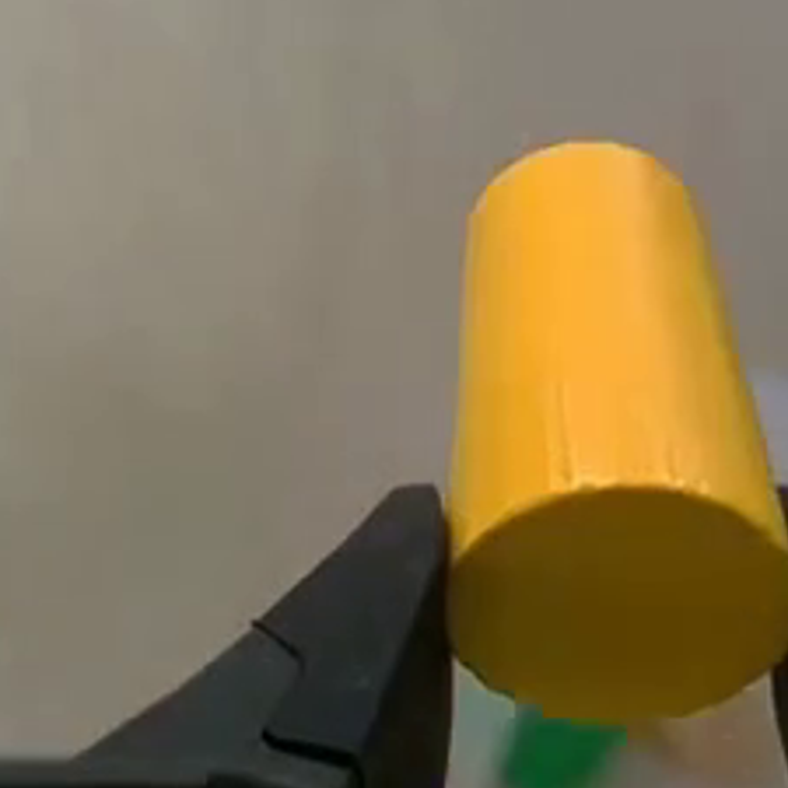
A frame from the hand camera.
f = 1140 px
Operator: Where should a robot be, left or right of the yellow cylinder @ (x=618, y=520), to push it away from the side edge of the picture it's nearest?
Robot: right
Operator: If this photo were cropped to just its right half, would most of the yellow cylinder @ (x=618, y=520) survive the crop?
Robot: yes
